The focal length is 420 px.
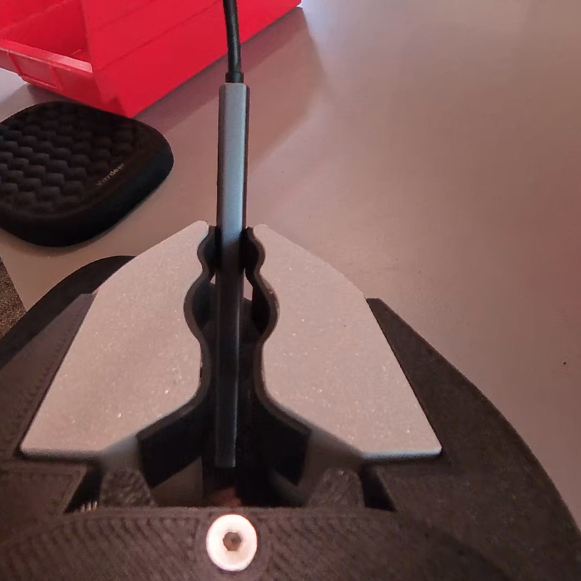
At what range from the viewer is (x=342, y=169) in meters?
0.28

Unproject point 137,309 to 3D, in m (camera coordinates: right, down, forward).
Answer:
(-0.034, 0.004, 0.087)

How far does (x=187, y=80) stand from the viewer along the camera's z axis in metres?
0.37

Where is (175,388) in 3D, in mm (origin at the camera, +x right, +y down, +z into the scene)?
(-21, 17, 73)

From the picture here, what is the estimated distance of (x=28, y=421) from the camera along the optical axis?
0.06 meters

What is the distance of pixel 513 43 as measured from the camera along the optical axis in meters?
0.36

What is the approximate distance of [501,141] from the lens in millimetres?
282

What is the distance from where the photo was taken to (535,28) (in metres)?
0.37

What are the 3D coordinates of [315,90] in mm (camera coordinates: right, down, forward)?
(18, -168, 342)

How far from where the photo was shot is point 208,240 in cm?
11.3

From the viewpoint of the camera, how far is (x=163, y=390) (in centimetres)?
7.3

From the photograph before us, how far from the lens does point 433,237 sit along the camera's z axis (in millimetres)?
237
